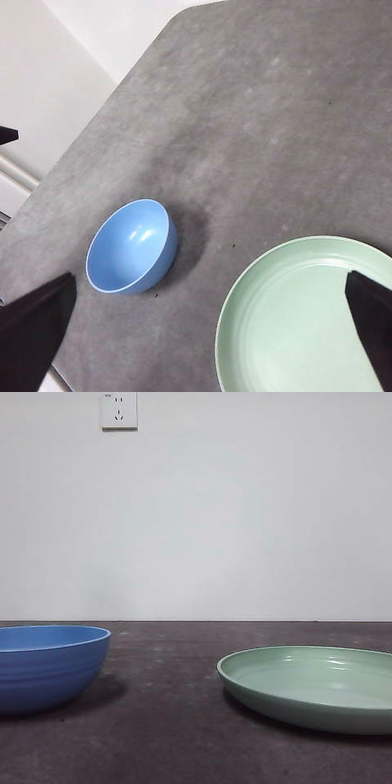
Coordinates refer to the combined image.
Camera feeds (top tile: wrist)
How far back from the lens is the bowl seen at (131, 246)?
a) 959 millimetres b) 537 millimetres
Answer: b
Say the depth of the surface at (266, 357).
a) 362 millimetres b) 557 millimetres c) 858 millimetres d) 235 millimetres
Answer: a
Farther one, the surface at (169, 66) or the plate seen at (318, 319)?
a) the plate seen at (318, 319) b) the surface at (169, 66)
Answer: b
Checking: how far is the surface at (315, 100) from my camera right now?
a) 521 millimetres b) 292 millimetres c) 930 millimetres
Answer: a
